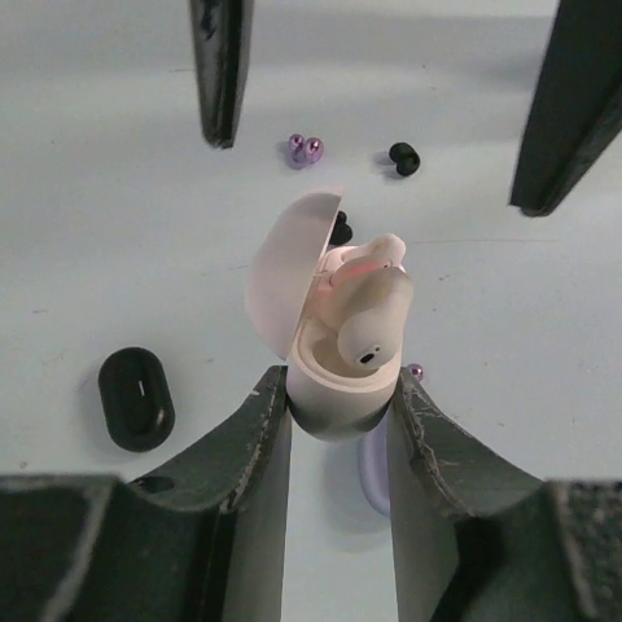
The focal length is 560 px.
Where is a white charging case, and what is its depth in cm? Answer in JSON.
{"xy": [337, 394], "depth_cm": 11.4}
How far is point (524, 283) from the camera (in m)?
0.392
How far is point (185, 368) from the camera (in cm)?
36.5
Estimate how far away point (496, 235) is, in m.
0.409
